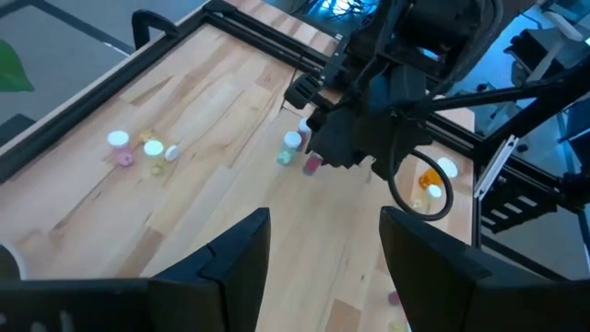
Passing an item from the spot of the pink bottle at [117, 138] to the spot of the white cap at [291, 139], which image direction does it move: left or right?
right
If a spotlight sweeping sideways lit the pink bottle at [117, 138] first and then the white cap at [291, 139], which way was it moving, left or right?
right
